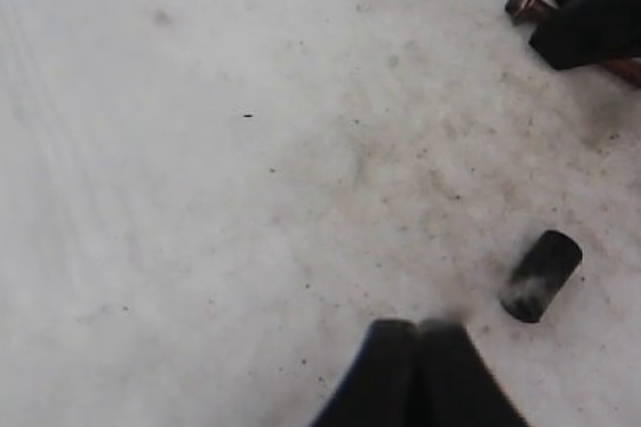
Judging by the image, how wide do you think the sleeve is?
A: 2 cm B: 3 cm
A: 2 cm

How long is the sleeve, as best you can tell?
A: 9 cm B: 14 cm C: 6 cm D: 4 cm
D: 4 cm

